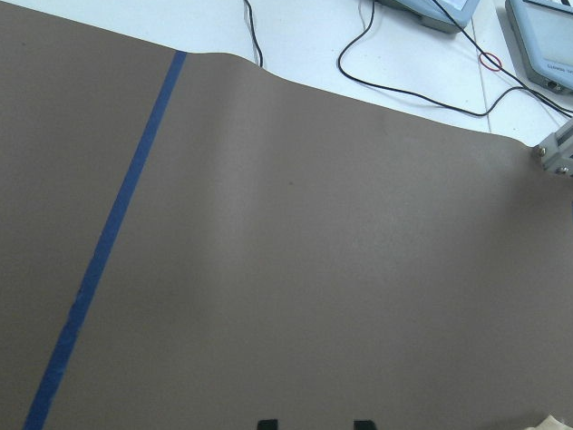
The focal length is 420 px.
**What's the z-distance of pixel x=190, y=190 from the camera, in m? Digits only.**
0.321

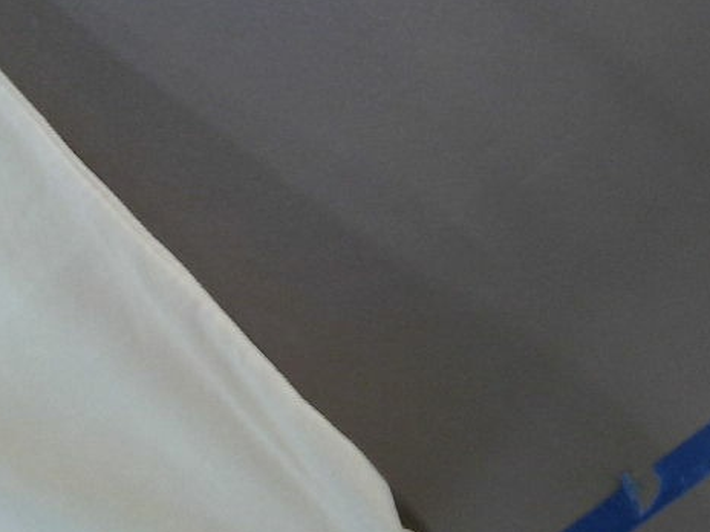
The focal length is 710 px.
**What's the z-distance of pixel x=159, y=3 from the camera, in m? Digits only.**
0.193

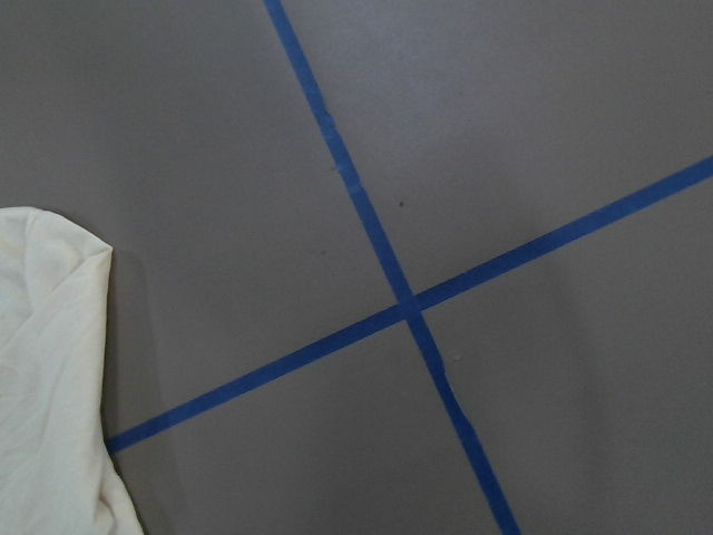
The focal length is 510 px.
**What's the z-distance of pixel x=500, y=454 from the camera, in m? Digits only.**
0.285

